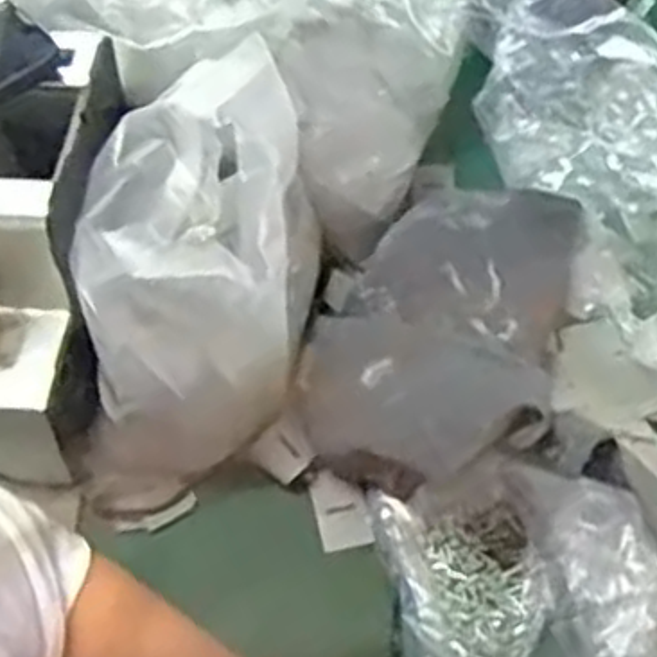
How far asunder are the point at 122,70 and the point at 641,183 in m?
0.28

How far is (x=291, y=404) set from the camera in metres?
0.56

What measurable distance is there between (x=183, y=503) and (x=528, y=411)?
0.597ft

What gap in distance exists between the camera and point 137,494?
0.56 meters

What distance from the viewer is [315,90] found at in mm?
617

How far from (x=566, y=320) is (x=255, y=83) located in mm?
229

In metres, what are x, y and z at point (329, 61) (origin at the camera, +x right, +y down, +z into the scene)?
(0.001, -0.153, 0.627)

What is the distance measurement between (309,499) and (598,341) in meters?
0.19

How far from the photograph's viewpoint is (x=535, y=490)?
1.807 feet

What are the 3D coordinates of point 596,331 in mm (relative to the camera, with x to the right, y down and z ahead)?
(151, 1, 631)

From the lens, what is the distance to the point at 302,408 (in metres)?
0.55

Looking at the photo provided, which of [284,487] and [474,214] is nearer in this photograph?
[284,487]

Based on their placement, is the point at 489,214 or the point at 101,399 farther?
the point at 489,214

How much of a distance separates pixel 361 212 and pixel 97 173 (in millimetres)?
170

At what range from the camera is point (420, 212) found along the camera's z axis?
62.9 centimetres

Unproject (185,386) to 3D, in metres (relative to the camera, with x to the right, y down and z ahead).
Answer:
(-0.068, 0.028, 0.528)

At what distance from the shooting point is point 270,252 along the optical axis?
1.592 feet

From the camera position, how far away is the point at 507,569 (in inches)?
21.38

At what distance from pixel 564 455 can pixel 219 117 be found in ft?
0.71

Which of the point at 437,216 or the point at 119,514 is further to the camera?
the point at 437,216

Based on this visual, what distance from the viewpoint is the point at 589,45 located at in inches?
25.28
